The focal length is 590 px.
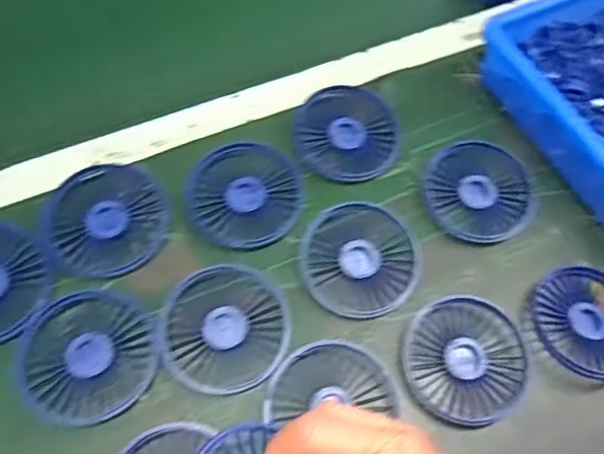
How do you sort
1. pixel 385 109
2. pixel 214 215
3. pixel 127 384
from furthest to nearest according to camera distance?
pixel 385 109 → pixel 214 215 → pixel 127 384

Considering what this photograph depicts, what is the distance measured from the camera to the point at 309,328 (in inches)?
17.36

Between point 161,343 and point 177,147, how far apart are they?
0.16m

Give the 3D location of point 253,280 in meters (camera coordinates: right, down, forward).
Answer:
(-0.035, 0.039, 0.435)

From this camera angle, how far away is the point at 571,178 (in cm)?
48.2

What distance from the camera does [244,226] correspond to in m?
0.46

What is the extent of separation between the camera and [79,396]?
396 millimetres

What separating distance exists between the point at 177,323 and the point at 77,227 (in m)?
0.11

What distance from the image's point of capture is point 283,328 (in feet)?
1.38

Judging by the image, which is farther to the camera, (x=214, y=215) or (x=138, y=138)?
(x=138, y=138)

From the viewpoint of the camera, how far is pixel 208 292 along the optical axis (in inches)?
16.84

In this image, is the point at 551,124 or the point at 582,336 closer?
the point at 582,336

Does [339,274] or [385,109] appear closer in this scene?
[339,274]

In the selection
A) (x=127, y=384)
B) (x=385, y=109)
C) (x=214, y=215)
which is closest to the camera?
(x=127, y=384)

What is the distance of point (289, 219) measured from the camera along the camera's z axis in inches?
18.14

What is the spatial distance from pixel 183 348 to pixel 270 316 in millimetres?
63

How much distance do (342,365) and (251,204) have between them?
5.57 inches

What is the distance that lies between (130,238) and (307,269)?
5.33 inches

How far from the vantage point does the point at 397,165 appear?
0.49 meters

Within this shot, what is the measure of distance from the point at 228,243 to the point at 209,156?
7.7cm

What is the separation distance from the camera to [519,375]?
1.352ft

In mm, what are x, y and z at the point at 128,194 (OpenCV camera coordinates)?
(-132, -25, 462)

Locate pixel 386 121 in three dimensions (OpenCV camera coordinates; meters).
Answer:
(0.072, -0.090, 0.503)
